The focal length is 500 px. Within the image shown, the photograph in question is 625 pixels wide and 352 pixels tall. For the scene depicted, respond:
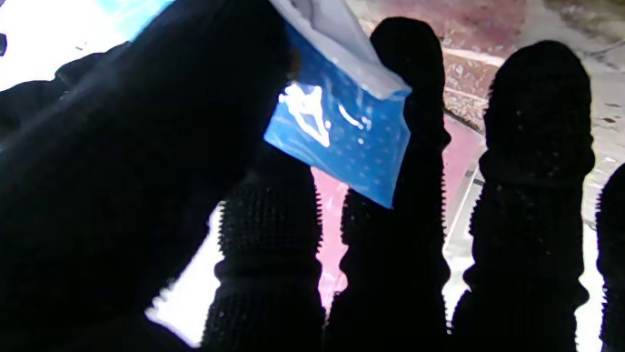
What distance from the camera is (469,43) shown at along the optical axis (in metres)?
0.110

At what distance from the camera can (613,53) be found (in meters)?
0.083

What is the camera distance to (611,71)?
0.092 m

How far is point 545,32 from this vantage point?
3.40 inches

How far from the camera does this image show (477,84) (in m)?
0.143

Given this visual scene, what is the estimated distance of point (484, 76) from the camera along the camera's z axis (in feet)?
0.428
